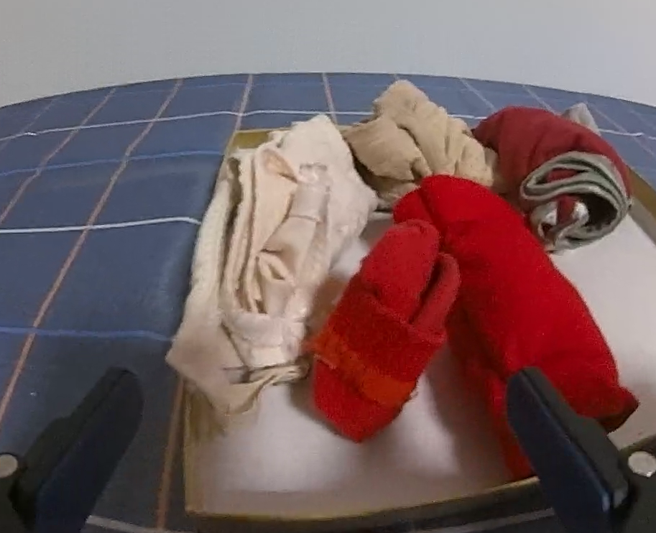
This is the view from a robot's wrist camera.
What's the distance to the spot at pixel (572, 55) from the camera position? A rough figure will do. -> 0.49 meters.
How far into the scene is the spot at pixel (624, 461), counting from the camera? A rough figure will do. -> Depth: 0.06 meters.
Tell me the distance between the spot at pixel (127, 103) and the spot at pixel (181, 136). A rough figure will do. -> Straight line: 0.14 meters.
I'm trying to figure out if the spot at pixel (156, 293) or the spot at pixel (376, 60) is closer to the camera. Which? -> The spot at pixel (156, 293), it seems.
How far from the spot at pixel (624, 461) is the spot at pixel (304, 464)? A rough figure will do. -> Roughly 0.12 meters.
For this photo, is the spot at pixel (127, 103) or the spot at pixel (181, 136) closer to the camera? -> The spot at pixel (181, 136) is in front.
